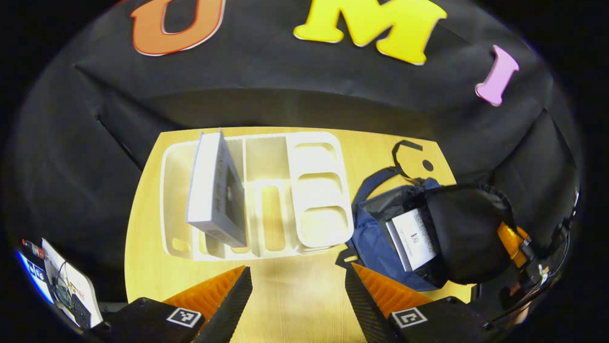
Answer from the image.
Prompt: Work out how far the bookshelf at (x=319, y=194) is from the camera's viewpoint. (in centimetres) A rough figure will do.
Response: 33cm

Prompt: Please identify which of point (x=285, y=176) and point (x=363, y=300) is nearest the camera.
Response: point (x=363, y=300)

Prompt: How far into the scene is point (x=380, y=200), counting from the camera? (in centimetres) A rough figure will do.
Response: 44cm

Prompt: Is point (x=431, y=274) or is the counter at (x=288, y=321) the farther one from the camera?
Response: point (x=431, y=274)

Prompt: what is distance of point (x=331, y=64) to the camera
(in centimetres) A rough figure will do.
Response: 41cm

Prompt: What's the range from the camera to point (x=408, y=162)? (in centimetres) A rough figure will do.
Response: 60cm

Prompt: How far is the counter at (x=288, y=321) to the bookshelf at (x=319, y=194)? (in centimetres) A rough figure will do.
Response: 33cm

